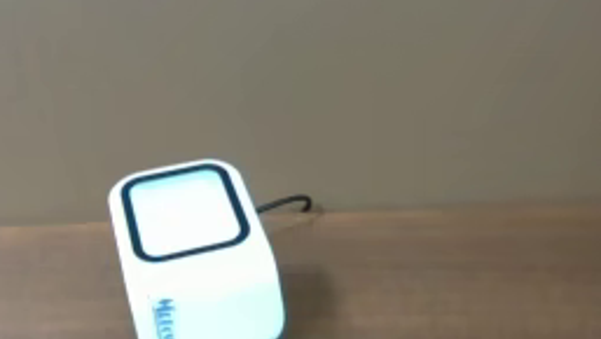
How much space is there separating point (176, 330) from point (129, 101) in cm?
25.5

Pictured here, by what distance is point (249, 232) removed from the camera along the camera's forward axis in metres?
0.462

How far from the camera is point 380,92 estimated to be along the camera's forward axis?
59.9cm

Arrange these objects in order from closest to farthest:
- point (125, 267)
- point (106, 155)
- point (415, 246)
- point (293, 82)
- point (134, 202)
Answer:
point (125, 267) → point (134, 202) → point (415, 246) → point (293, 82) → point (106, 155)

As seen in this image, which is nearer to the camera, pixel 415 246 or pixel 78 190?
pixel 415 246

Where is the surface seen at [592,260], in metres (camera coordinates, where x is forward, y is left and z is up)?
(0.515, -0.199, -0.062)

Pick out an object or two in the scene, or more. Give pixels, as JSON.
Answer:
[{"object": "thin dark cable", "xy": [305, 202]}]

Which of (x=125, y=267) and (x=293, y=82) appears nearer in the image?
(x=125, y=267)

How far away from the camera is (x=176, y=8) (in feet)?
1.949

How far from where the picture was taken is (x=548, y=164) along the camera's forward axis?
60.3 centimetres

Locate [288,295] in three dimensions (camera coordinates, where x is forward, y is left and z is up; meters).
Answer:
(0.516, 0.008, -0.087)

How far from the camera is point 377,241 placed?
22.76 inches

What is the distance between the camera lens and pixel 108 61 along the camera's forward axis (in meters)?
0.619

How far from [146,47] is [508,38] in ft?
0.913

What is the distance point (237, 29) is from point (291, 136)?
3.76 inches

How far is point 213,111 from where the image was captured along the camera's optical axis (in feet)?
2.046

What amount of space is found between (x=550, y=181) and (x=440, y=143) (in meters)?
0.093

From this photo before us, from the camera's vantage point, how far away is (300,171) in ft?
2.083
